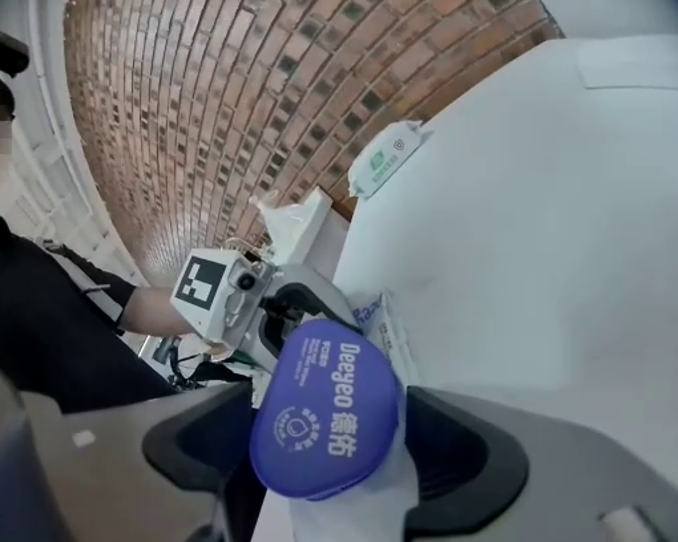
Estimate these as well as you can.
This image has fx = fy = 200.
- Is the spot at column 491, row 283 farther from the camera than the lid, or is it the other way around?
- The spot at column 491, row 283 is deeper.
